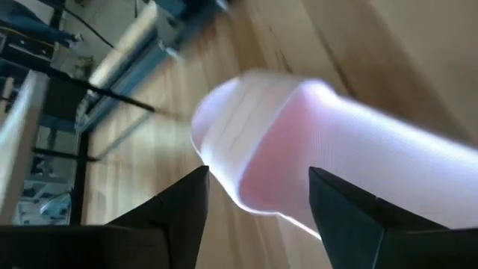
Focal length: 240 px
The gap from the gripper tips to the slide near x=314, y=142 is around 7.7cm.
